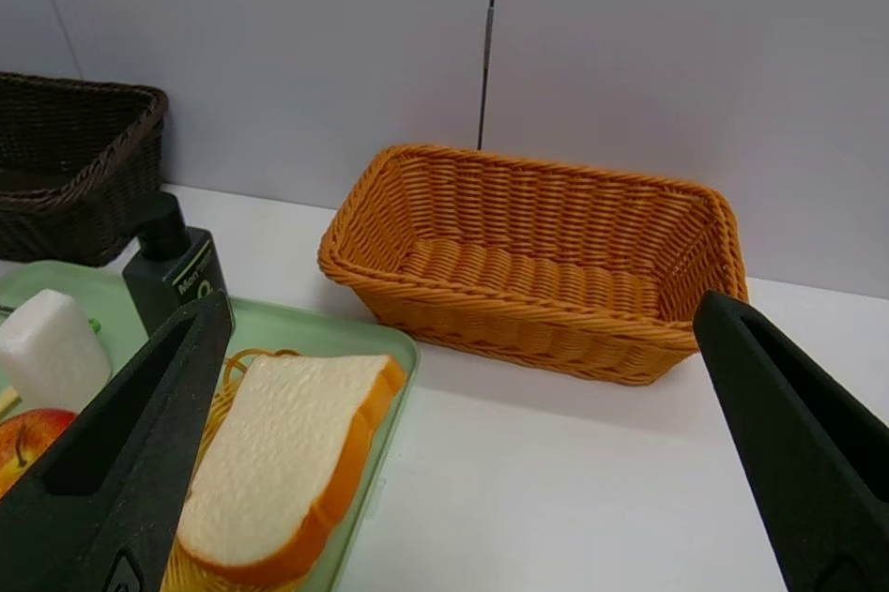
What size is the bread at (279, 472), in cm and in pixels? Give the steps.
Physical span: about 13.2 cm
Opposite edges: (227, 578), (338, 357)
Span in the image = sqrt((338 - 227)^2 + (578 - 357)^2) = 247 px
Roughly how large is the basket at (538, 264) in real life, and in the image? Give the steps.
Physical span: about 29.3 cm
Opposite edges: (325, 235), (746, 295)
Span in the image = sqrt((746 - 325)^2 + (295 - 235)^2) = 425 px
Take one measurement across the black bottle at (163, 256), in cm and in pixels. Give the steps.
Physical span: about 6.4 cm
Opposite edges: (125, 280), (207, 230)
Span in the image = sqrt((207 - 125)^2 + (280 - 230)^2) = 96 px
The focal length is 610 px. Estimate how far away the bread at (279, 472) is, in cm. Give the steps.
Depth = focal length * physical span / span in the image = 610 * 13.2 / 247 = 32.6 cm
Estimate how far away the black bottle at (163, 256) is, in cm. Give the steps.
Depth = focal length * physical span / span in the image = 610 * 6.4 / 96 = 40.7 cm
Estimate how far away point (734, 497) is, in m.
0.398
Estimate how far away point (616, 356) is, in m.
0.431
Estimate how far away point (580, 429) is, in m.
0.439
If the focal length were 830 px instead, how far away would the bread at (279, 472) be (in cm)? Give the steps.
Depth = focal length * physical span / span in the image = 830 * 13.2 / 247 = 44.4 cm
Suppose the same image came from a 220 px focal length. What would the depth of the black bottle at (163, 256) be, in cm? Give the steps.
Depth = focal length * physical span / span in the image = 220 * 6.4 / 96 = 14.7 cm
